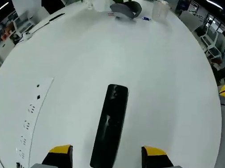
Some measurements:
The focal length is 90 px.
Kindly provide the distance between the black remote control at (110,126) and the white bench at (161,83). Tell me briefly.
Answer: That's roughly 14.4 cm.
How much distance separates the camera from the black remote control at (110,126)? Tell me briefly.
Answer: Roughly 13.7 cm.
Can you tell how far the spot at (61,86) is from the camera? Tell me briefly.
Answer: It's roughly 18.3 cm from the lens.
Which is further off, the spot at (54,32) or the white bench at (161,83)? Tell me briefly.
Answer: It would be the spot at (54,32).
Give the 3D distance separating the spot at (54,32) and the spot at (49,112). Tell me briefly.
Answer: ~35.0 cm
Q: distance between the spot at (162,45) and the spot at (181,92)? Tell me briefly.
Answer: Somewhere around 16.8 cm.
Which is closest to the camera between the spot at (162,45) and the spot at (49,112)? Tell me briefly.
Answer: That's the spot at (49,112).
Compute the depth of the spot at (105,46) in camera coordinates. Tell me briefly.
Answer: 24.2 cm or so.
